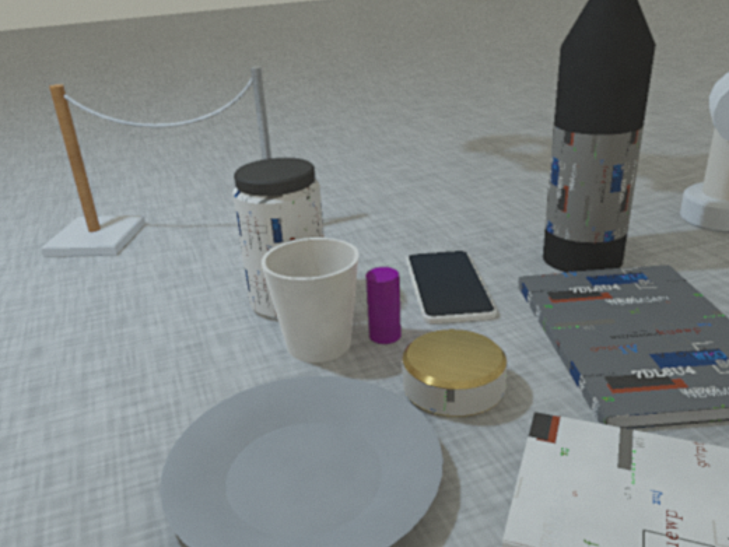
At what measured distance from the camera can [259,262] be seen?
0.64 metres

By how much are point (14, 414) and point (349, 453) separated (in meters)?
0.30

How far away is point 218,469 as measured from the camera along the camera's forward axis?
0.47 m

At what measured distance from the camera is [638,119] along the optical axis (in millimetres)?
655

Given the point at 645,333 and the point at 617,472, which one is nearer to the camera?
the point at 617,472

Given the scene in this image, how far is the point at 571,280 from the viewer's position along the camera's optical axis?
2.246ft

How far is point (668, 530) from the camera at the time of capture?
1.304ft

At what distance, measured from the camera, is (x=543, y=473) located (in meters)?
0.45

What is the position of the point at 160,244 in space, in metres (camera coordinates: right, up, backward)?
(-0.273, 0.039, -0.866)

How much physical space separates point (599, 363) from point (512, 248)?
0.27 meters

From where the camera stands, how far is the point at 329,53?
2.33 m

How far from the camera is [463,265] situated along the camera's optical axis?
74.3cm

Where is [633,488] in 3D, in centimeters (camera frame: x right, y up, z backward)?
(17.6, -14.1, -42.9)

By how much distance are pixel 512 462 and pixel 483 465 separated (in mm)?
21

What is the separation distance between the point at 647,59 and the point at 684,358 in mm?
284

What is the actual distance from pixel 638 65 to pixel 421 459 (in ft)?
1.40

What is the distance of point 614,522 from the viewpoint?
40.5 centimetres

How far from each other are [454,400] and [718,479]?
18.3 centimetres

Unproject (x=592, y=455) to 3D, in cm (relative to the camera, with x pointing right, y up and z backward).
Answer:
(16.0, -12.7, -45.8)
